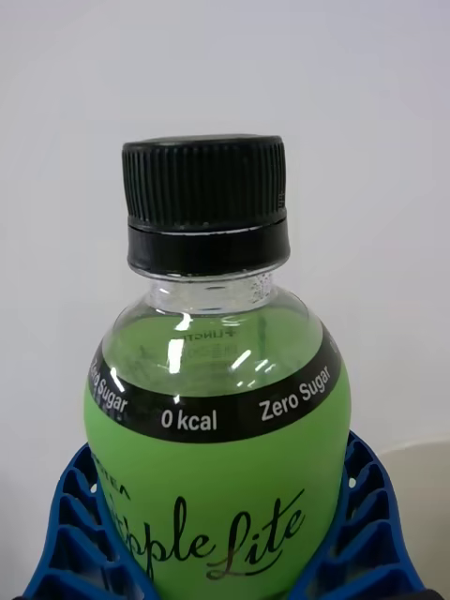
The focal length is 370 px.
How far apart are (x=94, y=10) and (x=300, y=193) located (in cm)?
28.3

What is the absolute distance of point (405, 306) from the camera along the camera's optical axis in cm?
35.8

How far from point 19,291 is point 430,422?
45.6cm

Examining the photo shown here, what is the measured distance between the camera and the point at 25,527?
16.86 inches

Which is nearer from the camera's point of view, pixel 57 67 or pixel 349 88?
pixel 349 88

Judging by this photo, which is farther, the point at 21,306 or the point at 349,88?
the point at 21,306

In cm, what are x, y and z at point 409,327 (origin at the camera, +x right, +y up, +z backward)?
(18.3, -2.6, -36.0)

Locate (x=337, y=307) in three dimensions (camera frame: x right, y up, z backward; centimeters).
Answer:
(11.9, -0.7, -38.3)

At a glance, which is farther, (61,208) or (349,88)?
(61,208)

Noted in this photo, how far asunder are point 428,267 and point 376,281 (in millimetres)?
48

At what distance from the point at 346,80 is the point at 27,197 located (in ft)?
1.137

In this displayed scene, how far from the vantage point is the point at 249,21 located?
0.359 metres

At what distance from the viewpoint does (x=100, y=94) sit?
380 millimetres

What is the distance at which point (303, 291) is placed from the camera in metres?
0.391

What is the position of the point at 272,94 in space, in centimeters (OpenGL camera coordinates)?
(4.8, 20.6, -36.3)

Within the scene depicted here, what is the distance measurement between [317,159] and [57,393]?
372mm

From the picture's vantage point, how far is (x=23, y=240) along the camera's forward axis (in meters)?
0.398

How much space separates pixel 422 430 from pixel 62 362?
388 millimetres

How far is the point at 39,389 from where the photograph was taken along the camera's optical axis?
0.409m

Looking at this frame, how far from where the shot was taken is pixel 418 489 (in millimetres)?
370

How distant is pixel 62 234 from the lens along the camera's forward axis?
0.392 m
